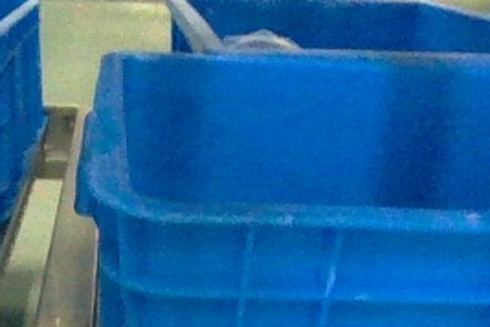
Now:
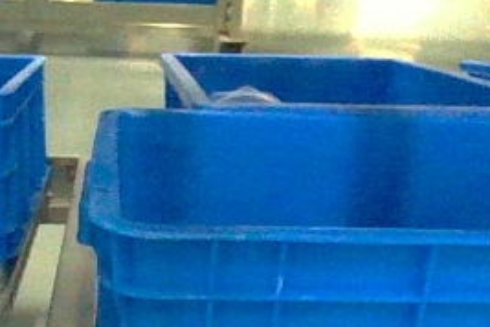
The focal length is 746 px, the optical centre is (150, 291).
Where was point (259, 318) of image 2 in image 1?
[298, 323]
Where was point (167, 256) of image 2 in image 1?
[185, 246]
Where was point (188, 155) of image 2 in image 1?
[199, 108]
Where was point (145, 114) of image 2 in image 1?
[153, 59]
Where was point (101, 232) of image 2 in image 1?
[106, 209]
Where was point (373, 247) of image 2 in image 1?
[448, 236]
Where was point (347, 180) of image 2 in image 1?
[378, 138]
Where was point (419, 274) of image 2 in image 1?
out of view
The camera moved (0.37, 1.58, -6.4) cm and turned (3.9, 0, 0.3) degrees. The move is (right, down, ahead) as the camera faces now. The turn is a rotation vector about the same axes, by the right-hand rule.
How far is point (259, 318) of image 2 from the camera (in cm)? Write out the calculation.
In image 1: (298, 323)
Lens distortion: small
Without the rotation = (298, 323) rotated by (-3.9, 0, -0.3) degrees = (299, 373)
Parallax in y = 373 - 318 = 55 px
Pixels from centre = 373 - 291 = 82 px
Depth = (focal length × move down - pixels from centre × move ahead) / parallax = (746 × 1.58 - 82 × (-6.4)) / 55 = (1178.68 - (-524.8)) / 55 = 1703.48 / 55 = 31.0 cm
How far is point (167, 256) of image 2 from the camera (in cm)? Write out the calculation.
In image 1: (185, 246)
Lens distortion: small
Without the rotation = (185, 246) rotated by (-3.9, 0, -0.3) degrees = (185, 297)
Parallax in y = 297 - 256 = 41 px
Pixels from centre = 297 - 291 = 6 px
Depth = (focal length × move down - pixels from centre × move ahead) / parallax = (746 × 1.58 - 6 × (-6.4)) / 41 = (1178.68 - (-38.4)) / 41 = 1217.08 / 41 = 29.7 cm
